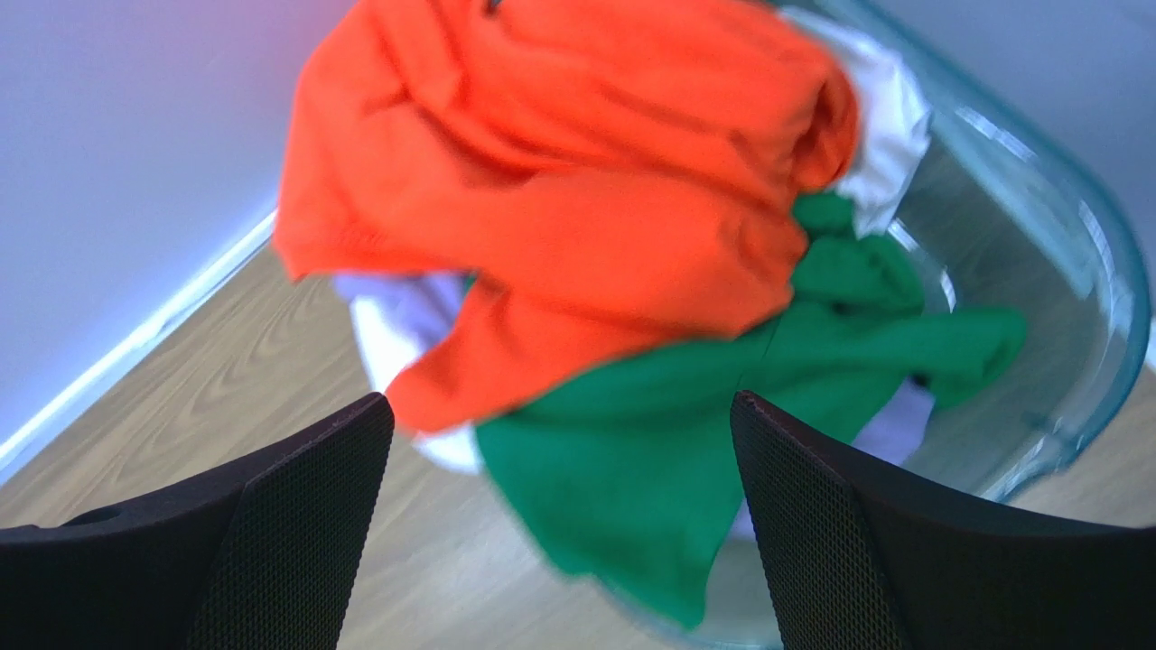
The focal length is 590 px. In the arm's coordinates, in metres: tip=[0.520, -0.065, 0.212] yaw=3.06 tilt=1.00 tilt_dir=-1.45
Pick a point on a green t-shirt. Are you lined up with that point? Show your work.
Green t-shirt: pixel (637, 460)
Spot straight below the gripper: (627, 402)
Offset right in the picture ~ -0.001 m
Offset up in the picture ~ -0.023 m
Picture right, in the arm's axes = (cos(yaw), sin(yaw)) = (cos(3.06), sin(3.06)) = (-0.997, 0.082)
Picture up, in the arm's axes = (-sin(yaw), cos(yaw)) = (-0.082, -0.997)
Move = offset right * picture right + offset up * picture up = -0.001 * (-0.997, 0.082) + (-0.023) * (-0.082, -0.997) = (0.003, 0.023) m
Target = tip + move = (0.520, -0.065) + (0.003, 0.023) = (0.523, -0.042) m
Length of the move = sqrt(0.003**2 + 0.023**2) = 0.023 m
Lined up (within 0.02 m)? 0.023 >= 0.02, so no
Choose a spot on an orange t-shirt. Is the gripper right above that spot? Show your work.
Orange t-shirt: pixel (582, 177)
Spot straight below the gripper: (627, 402)
Offset right in the picture ~ -0.016 m
Offset up in the picture ~ 0.089 m
Picture right, in the arm's axes = (cos(yaw), sin(yaw)) = (cos(3.06), sin(3.06)) = (-0.997, 0.082)
Picture up, in the arm's axes = (-sin(yaw), cos(yaw)) = (-0.082, -0.997)
Move = offset right * picture right + offset up * picture up = -0.016 * (-0.997, 0.082) + 0.089 * (-0.082, -0.997) = (0.009, -0.090) m
Target = tip + move = (0.520, -0.065) + (0.009, -0.090) = (0.529, -0.155) m
Length of the move = sqrt(0.009**2 + (-0.090)**2) = 0.090 m
Lined up (within 0.02 m)? 0.090 >= 0.02, so no
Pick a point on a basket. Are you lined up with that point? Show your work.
Basket: pixel (1086, 271)
Spot straight below the gripper: (627, 402)
Offset right in the picture ~ 0.195 m
Offset up in the picture ~ 0.058 m
Picture right, in the arm's axes = (cos(yaw), sin(yaw)) = (cos(3.06), sin(3.06)) = (-0.997, 0.082)
Picture up, in the arm's axes = (-sin(yaw), cos(yaw)) = (-0.082, -0.997)
Move = offset right * picture right + offset up * picture up = 0.195 * (-0.997, 0.082) + 0.058 * (-0.082, -0.997) = (-0.199, -0.042) m
Target = tip + move = (0.520, -0.065) + (-0.199, -0.042) = (0.321, -0.107) m
Length of the move = sqrt((-0.199)**2 + (-0.042)**2) = 0.203 m
Lined up (within 0.02 m)? 0.203 >= 0.02, so no
